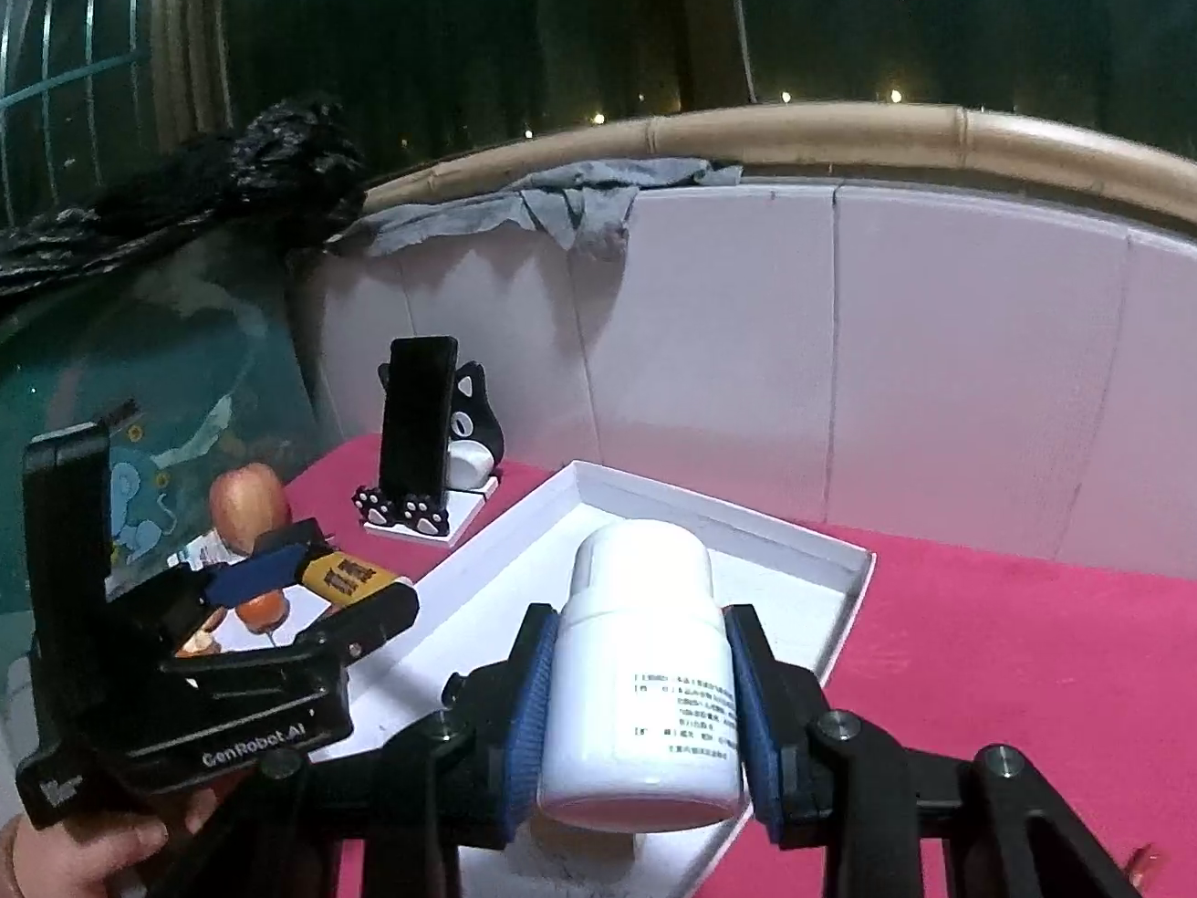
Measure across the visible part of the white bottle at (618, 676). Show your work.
Actual size ≈ 3.3 cm
Edge pixels: (550, 676), (733, 676)
Apparent size = 733 − 550 = 183 px
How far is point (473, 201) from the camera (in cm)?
41.2
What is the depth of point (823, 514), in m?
0.419
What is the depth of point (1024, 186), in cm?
26.6
